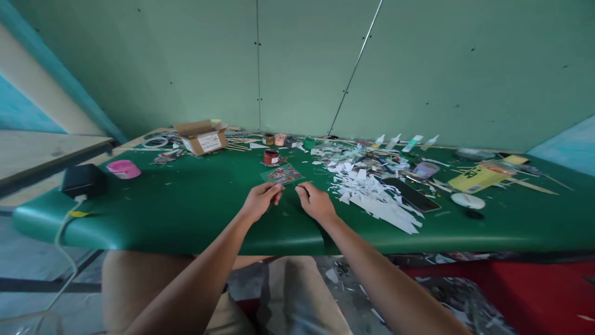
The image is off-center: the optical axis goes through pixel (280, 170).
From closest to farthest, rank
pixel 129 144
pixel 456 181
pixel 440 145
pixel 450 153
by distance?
pixel 456 181, pixel 129 144, pixel 450 153, pixel 440 145

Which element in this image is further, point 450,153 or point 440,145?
point 440,145

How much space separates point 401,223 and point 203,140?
671 mm

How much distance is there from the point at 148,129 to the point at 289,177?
99.6 cm

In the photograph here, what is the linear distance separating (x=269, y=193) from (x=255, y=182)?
0.450ft

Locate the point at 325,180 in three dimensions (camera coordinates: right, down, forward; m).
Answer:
(0.149, 0.042, 0.495)

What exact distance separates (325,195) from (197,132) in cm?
55.4

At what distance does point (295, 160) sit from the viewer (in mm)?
586

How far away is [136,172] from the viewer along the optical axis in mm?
442

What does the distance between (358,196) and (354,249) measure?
20.6cm

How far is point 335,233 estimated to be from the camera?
29.9 cm

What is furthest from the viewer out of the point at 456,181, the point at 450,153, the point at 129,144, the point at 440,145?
the point at 440,145

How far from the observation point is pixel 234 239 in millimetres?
266

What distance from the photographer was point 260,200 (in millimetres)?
323

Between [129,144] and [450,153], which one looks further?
[450,153]

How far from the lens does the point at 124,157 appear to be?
20.67 inches

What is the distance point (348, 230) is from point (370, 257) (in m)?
0.06

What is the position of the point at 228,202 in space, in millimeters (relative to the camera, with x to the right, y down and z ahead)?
(-137, 112, 398)

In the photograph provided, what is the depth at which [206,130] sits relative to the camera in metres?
0.59

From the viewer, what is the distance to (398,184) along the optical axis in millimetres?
500

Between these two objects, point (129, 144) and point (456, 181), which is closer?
point (456, 181)

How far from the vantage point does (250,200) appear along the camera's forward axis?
0.32 meters

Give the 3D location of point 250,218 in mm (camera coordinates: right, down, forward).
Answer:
(-59, 128, 305)
